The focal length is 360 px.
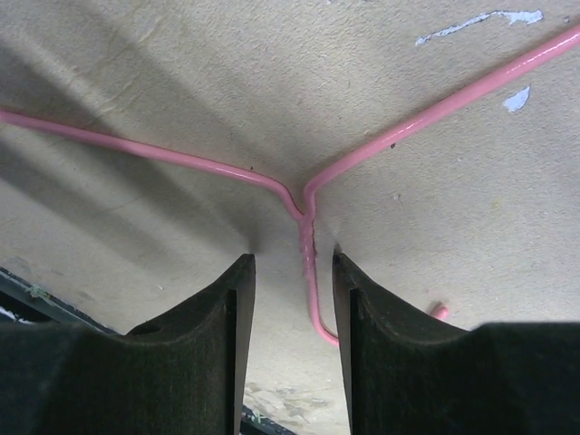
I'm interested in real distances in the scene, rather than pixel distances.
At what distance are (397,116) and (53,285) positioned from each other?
0.198 meters

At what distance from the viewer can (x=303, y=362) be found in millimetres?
206

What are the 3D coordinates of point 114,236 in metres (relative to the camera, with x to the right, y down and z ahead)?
(-0.083, 0.006, 0.162)

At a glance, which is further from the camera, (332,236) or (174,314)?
(332,236)

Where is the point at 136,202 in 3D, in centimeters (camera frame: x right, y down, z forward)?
(-6.7, -0.8, 14.8)

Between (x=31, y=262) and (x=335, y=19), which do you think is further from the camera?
(x=31, y=262)

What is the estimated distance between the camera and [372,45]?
99 mm

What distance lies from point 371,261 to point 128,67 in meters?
0.114

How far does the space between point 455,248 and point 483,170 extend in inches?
1.38

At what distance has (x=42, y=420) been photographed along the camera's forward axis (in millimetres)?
30

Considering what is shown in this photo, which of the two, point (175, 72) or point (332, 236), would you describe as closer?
point (175, 72)

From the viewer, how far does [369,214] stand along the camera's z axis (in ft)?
0.443

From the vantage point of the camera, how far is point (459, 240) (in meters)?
0.137

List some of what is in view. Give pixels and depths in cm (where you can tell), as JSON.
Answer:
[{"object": "pink hanger", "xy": [308, 237]}, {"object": "desk", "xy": [426, 226], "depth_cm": 13.5}]

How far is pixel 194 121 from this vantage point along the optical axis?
0.121m

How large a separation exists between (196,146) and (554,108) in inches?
4.48

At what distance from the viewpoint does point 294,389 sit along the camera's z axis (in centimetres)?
22.8

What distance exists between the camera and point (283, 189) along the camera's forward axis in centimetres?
13.3
